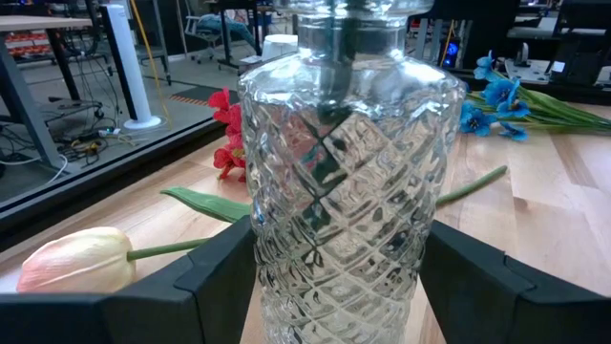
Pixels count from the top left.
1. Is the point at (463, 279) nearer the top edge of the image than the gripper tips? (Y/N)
N
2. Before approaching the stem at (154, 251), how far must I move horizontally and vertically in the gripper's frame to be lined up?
9.1 centimetres to the left and 3.7 centimetres down
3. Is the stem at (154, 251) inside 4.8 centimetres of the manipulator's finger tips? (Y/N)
N
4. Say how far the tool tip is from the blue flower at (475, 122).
30.0 centimetres
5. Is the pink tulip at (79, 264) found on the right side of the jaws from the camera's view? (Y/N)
N
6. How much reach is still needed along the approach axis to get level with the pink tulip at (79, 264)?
2.0 centimetres
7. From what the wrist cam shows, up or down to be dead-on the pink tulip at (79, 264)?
Down
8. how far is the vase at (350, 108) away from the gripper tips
5.9 centimetres
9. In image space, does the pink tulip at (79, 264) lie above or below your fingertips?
Below
